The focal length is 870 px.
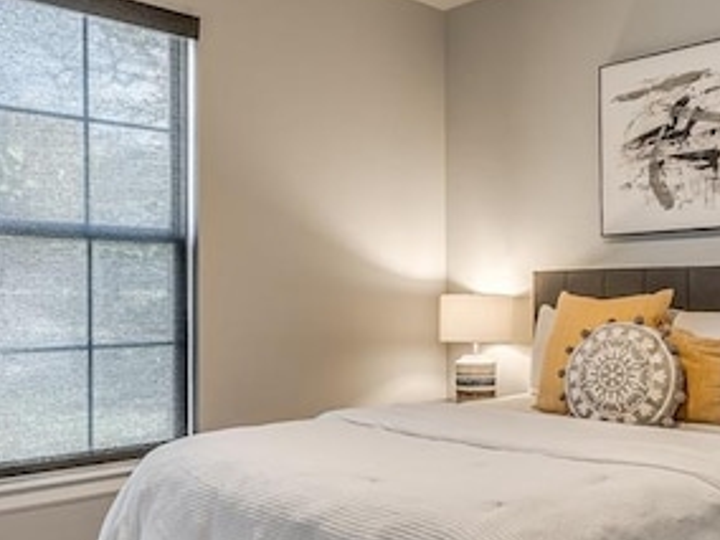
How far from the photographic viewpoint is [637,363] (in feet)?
9.48

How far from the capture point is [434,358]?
4666mm

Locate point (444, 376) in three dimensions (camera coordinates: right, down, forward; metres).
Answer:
(0.47, 0.58, 4.71)

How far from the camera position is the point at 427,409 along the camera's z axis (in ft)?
10.1

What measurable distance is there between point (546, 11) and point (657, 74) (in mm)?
767

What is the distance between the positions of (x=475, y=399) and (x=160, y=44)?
6.90 ft

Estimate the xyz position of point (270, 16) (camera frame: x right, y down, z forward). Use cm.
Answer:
(-40, -115, 398)

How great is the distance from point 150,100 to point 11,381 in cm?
123

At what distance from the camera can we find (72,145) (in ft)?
10.9

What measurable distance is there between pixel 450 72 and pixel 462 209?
2.50ft

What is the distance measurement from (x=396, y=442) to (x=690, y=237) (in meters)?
1.85

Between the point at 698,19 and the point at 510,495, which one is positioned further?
the point at 698,19

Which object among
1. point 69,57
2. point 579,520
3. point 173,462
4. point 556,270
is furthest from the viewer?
point 556,270

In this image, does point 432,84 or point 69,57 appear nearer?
point 69,57

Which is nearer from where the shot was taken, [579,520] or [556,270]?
[579,520]

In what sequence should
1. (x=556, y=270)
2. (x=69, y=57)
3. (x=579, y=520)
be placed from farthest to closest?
1. (x=556, y=270)
2. (x=69, y=57)
3. (x=579, y=520)

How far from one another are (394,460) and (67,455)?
1593 mm

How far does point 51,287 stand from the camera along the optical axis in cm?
327

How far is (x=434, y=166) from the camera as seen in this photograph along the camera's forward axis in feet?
15.3

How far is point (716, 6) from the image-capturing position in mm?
3572

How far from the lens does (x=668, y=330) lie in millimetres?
3149

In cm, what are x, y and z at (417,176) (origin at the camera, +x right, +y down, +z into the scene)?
(31, -49, 458)

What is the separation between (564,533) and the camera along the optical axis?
1.62 meters
